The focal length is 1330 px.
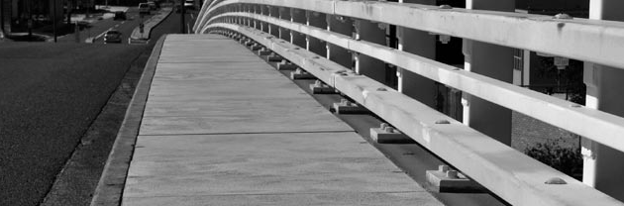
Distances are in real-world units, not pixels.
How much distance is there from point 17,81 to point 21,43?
44.5 ft

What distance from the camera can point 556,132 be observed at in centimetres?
6671

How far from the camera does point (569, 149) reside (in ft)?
198

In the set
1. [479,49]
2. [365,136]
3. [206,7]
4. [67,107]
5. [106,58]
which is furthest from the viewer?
[206,7]

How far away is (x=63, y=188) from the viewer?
6.28 meters

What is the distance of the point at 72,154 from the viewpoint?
297 inches

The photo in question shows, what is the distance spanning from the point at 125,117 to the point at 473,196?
3819 mm

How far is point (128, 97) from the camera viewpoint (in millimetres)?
11228

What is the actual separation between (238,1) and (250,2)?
126 inches

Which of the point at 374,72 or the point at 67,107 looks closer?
the point at 374,72

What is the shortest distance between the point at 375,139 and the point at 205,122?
4.95 feet

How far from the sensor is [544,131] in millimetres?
68537

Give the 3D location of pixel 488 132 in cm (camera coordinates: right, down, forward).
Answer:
(77, 13, 579)

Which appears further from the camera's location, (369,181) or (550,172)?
(369,181)

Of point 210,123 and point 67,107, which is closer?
point 210,123

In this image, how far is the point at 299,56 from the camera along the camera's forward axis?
11109 millimetres

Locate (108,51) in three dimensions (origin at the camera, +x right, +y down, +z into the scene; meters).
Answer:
(-3.10, -0.78, 20.47)

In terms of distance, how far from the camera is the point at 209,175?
20.2 ft

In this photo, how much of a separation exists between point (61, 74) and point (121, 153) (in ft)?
25.5

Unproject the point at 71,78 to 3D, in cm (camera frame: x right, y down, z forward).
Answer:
(-247, -25, 1385)

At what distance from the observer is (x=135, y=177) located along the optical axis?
610 centimetres

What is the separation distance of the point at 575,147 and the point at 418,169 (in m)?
57.5

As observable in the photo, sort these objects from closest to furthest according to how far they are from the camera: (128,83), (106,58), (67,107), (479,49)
(479,49)
(67,107)
(128,83)
(106,58)
